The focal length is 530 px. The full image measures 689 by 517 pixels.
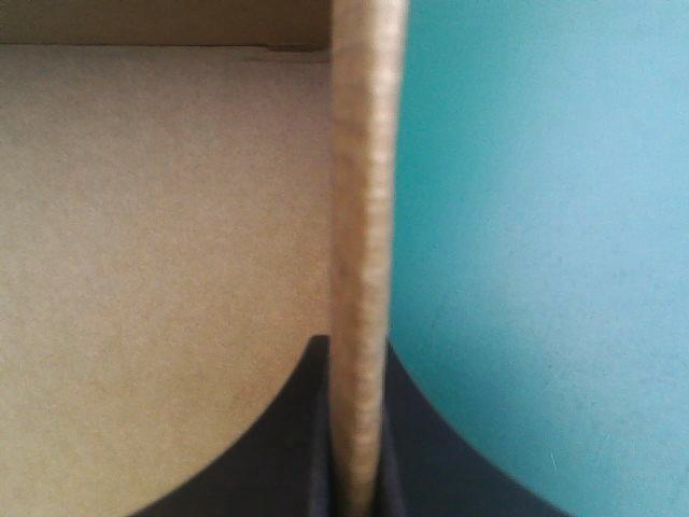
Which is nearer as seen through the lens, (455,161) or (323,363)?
(323,363)

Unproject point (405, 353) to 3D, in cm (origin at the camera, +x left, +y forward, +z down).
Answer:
(-4.4, 38.2, 8.6)

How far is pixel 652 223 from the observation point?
1.160 feet

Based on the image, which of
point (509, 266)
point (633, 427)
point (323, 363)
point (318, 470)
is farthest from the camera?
point (509, 266)

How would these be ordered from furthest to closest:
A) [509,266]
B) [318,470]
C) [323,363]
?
[509,266] → [323,363] → [318,470]

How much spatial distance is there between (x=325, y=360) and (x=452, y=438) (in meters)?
0.031

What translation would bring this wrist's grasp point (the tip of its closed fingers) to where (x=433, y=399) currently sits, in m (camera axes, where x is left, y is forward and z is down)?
(-0.060, 0.243, 0.081)

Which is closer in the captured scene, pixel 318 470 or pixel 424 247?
pixel 318 470

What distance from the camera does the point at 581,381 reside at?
1.107 ft

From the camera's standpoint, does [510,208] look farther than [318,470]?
Yes

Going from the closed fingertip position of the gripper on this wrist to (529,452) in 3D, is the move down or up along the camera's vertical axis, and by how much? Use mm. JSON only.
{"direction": "down", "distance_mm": 105}

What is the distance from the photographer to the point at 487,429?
34.7 centimetres

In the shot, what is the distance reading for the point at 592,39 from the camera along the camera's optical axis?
412mm

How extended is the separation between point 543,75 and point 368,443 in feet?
1.316

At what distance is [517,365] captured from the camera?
353 mm

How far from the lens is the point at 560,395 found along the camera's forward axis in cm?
33.9

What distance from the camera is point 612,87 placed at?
0.394 m

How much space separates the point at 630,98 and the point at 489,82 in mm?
103

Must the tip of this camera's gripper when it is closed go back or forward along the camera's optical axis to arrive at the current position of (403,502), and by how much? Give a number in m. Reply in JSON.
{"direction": "back", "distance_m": 0.060}

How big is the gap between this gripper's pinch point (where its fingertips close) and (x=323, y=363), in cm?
2.3

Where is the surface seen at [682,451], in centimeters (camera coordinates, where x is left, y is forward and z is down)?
(-19.4, 30.7, 12.5)

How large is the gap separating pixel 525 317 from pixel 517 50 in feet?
0.712

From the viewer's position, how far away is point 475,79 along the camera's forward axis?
437 millimetres

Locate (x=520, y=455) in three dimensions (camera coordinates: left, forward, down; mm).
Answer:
(-111, 336, 139)

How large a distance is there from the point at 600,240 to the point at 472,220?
0.283 feet

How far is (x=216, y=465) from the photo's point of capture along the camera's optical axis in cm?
7.0

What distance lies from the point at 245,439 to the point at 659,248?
34.8cm
